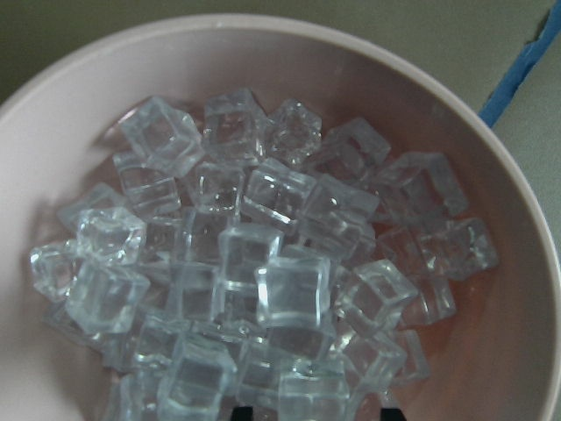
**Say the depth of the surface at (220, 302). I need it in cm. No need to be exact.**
about 16 cm

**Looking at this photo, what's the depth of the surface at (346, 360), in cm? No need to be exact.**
about 17 cm

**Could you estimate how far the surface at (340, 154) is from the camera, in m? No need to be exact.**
about 0.16 m

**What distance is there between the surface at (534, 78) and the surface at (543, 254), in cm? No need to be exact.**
about 13 cm

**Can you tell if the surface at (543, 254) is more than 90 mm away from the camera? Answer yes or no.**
yes

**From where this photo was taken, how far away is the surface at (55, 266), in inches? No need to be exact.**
about 6 in

